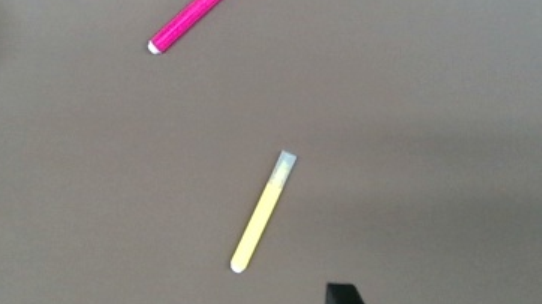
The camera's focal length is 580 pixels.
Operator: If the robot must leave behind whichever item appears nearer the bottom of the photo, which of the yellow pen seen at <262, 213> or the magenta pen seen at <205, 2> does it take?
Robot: the magenta pen
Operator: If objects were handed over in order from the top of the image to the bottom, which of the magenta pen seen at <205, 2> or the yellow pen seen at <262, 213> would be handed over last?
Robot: the yellow pen
